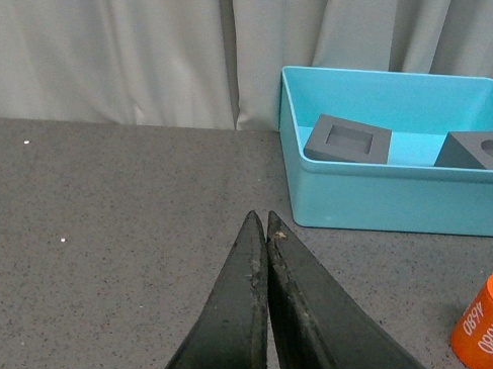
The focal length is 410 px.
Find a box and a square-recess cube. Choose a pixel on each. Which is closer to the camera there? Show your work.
Box: pixel (401, 195), depth ≈ 42.3 cm
Square-recess cube: pixel (337, 140), depth ≈ 49.1 cm
Depths: 42.3 < 49.1
Answer: box
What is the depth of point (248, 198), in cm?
50.6
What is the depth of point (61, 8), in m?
0.546
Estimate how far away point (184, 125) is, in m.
0.647
